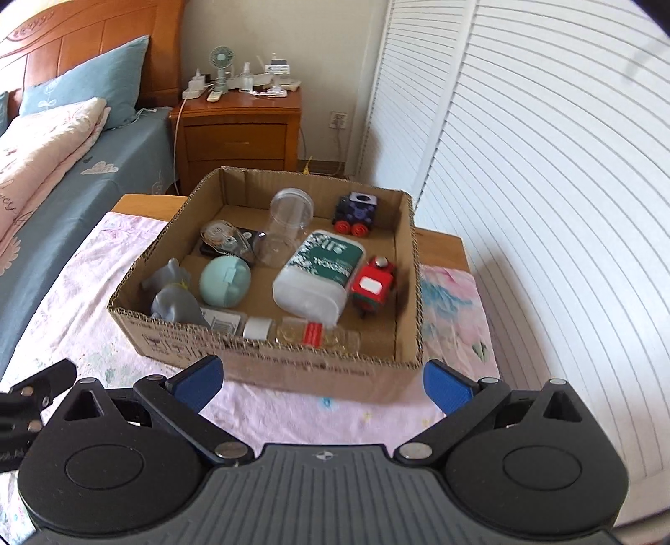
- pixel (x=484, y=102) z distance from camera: 17.7 in.
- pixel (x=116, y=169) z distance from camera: 26.2 in.
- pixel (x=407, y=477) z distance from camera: 1.9 in.
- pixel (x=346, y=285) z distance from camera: 10.9 in.
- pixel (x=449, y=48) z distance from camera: 21.1 in.
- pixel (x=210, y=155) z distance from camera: 41.0 in.
